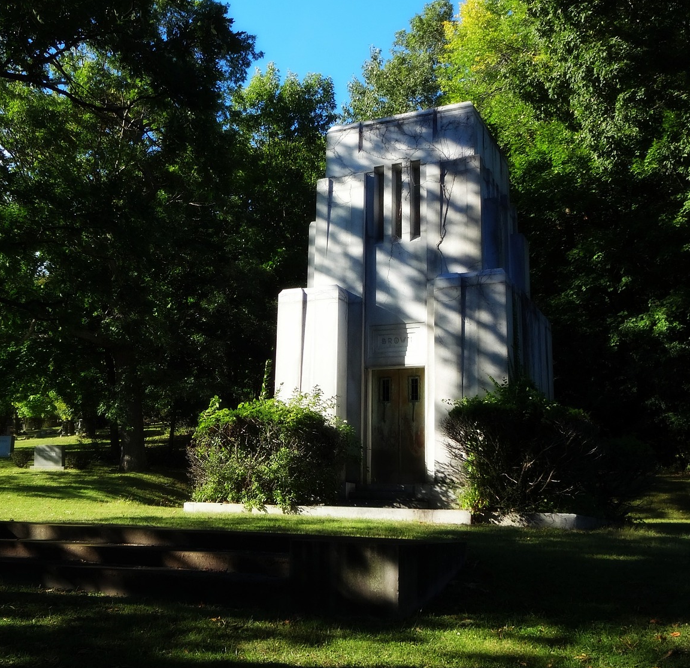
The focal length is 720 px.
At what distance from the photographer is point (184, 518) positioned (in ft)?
34.1

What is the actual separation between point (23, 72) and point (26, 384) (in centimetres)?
1246

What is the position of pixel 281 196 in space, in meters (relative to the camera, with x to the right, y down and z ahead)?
(-2.29, -4.93, 25.75)

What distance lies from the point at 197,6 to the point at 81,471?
14.8 meters

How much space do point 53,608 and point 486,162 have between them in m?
12.5

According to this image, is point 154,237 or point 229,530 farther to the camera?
point 154,237

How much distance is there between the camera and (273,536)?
20.4 ft

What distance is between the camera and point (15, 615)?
494 centimetres

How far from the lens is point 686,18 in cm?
1808

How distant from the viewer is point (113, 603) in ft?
17.3

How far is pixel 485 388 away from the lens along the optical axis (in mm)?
12478

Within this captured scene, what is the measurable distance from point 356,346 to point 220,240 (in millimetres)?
11009

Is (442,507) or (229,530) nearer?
(229,530)

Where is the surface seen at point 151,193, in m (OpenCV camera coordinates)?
(-5.36, -3.90, 19.92)

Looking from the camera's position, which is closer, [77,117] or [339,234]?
[339,234]

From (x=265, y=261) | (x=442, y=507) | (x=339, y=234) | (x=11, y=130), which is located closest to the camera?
(x=442, y=507)

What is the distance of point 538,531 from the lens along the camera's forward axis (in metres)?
9.06

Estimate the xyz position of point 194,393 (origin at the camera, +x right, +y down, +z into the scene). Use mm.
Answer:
(-4533, 1801, 21690)

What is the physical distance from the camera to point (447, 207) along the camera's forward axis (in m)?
14.4

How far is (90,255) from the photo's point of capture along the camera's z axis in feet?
48.2

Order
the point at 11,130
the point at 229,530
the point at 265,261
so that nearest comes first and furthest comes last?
the point at 229,530 → the point at 11,130 → the point at 265,261

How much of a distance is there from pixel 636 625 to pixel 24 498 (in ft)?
52.7

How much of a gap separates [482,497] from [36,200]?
908cm
